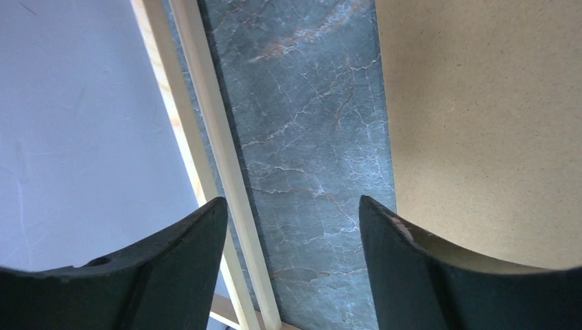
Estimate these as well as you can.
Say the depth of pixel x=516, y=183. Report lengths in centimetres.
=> 14.8 centimetres
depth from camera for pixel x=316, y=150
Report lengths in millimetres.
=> 202 millimetres
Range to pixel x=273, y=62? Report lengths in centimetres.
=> 19.0 centimetres
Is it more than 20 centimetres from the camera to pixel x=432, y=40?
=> no
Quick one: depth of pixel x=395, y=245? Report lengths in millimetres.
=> 93 millimetres
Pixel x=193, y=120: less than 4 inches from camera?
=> no
